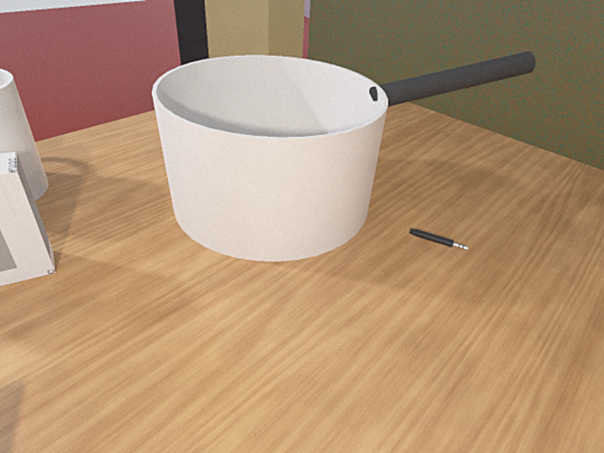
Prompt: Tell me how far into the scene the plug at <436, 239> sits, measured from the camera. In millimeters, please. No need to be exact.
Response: 409

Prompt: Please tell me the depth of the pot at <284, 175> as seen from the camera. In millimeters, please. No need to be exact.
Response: 331

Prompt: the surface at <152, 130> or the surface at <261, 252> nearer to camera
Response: surface at <261, 252>

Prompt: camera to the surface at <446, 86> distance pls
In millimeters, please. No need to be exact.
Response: 423

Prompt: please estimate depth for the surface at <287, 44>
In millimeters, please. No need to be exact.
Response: 1816

